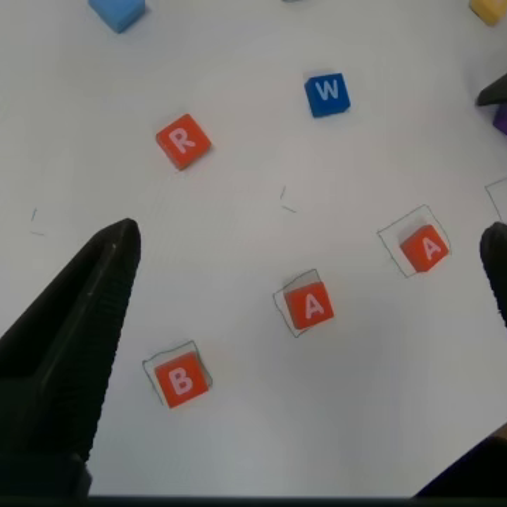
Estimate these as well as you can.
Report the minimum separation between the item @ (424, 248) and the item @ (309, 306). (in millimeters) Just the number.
82
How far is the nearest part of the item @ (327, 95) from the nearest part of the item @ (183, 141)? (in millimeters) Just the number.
92
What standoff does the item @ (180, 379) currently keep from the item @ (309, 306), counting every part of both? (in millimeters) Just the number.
76
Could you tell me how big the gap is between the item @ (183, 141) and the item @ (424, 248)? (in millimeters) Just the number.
180
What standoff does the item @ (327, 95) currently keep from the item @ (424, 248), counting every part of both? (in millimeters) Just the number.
118
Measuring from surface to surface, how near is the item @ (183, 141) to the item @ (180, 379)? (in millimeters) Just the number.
134
